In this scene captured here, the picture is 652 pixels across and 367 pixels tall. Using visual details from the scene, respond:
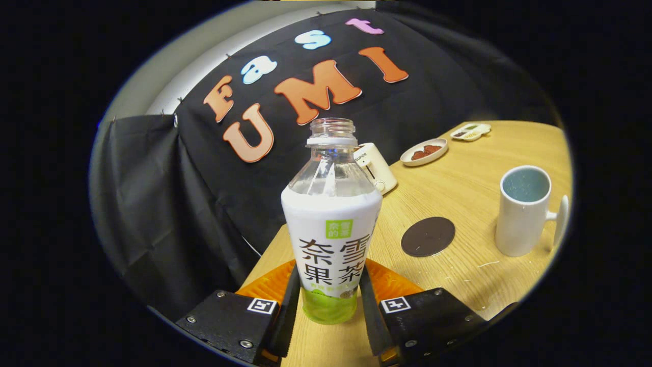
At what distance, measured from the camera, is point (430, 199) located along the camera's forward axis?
0.883ft

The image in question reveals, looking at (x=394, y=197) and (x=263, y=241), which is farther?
(x=263, y=241)

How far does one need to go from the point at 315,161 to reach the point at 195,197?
0.91 meters

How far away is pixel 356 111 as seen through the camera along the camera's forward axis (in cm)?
64.9

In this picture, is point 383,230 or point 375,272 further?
point 383,230

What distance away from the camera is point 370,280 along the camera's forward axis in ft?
0.33

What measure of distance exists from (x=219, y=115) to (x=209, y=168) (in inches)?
14.01

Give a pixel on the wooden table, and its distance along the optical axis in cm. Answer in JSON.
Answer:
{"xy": [458, 188], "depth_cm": 24.2}

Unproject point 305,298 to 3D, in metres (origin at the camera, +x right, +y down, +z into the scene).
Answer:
(-0.021, 0.107, 0.114)

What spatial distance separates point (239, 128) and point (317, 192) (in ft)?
2.87

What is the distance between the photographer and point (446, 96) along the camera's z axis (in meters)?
0.58

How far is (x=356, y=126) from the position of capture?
0.67 m

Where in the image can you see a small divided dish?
(470, 131)

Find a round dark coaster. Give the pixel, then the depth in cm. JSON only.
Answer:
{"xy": [427, 236], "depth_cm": 19.7}

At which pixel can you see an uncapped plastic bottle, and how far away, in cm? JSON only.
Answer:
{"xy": [329, 224], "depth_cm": 7.8}

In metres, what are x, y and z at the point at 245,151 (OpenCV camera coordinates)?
(-0.433, -0.225, 0.751)

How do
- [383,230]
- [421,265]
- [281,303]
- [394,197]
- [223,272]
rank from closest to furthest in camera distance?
[281,303] → [421,265] → [383,230] → [394,197] → [223,272]

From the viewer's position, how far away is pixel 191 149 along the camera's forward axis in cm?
73.2

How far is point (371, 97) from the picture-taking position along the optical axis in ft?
2.05

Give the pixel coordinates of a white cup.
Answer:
[522,213]

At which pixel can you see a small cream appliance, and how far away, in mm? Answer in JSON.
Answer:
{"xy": [377, 168], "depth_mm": 405}

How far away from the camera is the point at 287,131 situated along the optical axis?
2.301 feet

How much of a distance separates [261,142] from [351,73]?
0.58m
